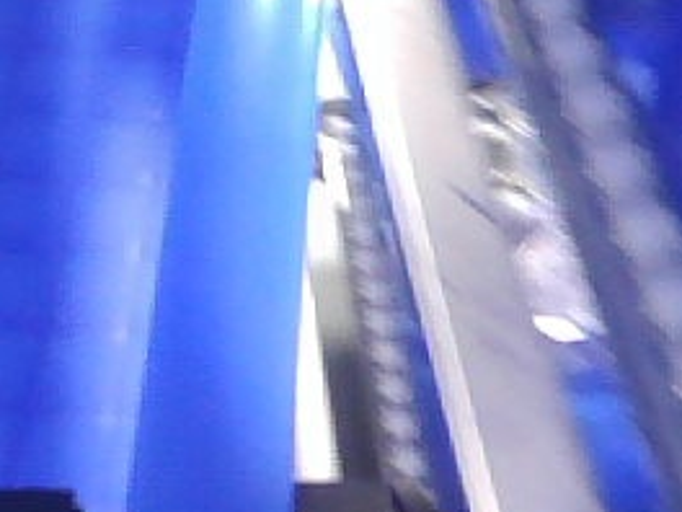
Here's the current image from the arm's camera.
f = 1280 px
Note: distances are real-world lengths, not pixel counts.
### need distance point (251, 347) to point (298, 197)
The real-world distance between point (251, 347) and point (298, 197) is approximately 1.8 centimetres.

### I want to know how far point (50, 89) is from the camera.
From where the picture was taken, point (50, 89) is about 33.6 centimetres away.

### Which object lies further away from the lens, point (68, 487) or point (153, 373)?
Of the two, point (68, 487) and point (153, 373), the farther is point (68, 487).

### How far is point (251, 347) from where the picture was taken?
The estimated depth of point (251, 347) from the camera is 11.7 centimetres.

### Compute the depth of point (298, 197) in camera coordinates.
Looking through the camera, point (298, 197) is about 12.8 centimetres away.

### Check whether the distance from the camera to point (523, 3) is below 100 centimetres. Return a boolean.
true

